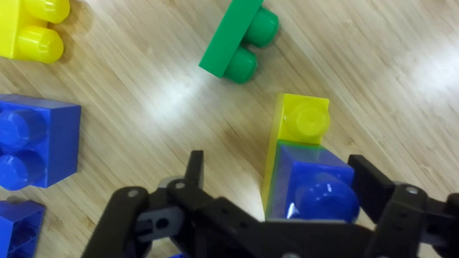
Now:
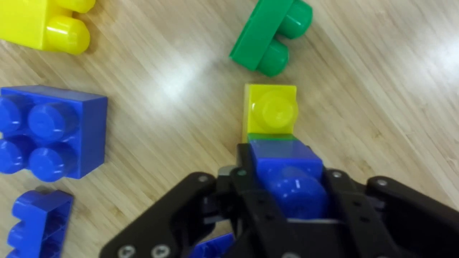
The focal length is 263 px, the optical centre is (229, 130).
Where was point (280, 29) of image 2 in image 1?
[247, 37]
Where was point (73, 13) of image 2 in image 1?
[48, 24]
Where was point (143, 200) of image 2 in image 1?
hidden
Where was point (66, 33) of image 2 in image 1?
[37, 42]
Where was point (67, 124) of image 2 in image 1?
[33, 132]
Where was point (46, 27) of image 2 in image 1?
[18, 37]
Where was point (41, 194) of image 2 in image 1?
[10, 204]
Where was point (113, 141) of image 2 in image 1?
[86, 150]
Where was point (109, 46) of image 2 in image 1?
[82, 55]
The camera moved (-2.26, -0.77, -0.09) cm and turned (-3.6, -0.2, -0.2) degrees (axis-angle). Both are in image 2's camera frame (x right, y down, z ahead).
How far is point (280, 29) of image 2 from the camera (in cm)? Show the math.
In image 1: (247, 37)
Lens distortion: small
Corrected for the turn = (247, 37) rotated by (3.6, 0.2, 0.2) degrees = (249, 18)
Shift in x = 249 - 280 = -31 px
Pixels from centre = 249 - 229 = 20 px
Depth = (focal length · move right - pixels from centre · move ahead) / shift = (263 · (-2.26) - 20 · (-0.09)) / (-31) = (-594.38 - (-1.8)) / (-31) = -592.58 / (-31) = 19.1 cm
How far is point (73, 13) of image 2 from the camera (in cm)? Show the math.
In image 1: (48, 24)
Lens distortion: small
Corrected for the turn = (48, 24) rotated by (3.6, 0.2, 0.2) degrees = (45, 4)
Shift in x = 45 - 73 = -28 px
Pixels from centre = 45 - 229 = -184 px
Depth = (focal length · move right - pixels from centre · move ahead) / shift = (263 · (-2.26) - (-184) · (-0.09)) / (-28) = (-594.38 - 16.56) / (-28) = -610.94 / (-28) = 21.8 cm
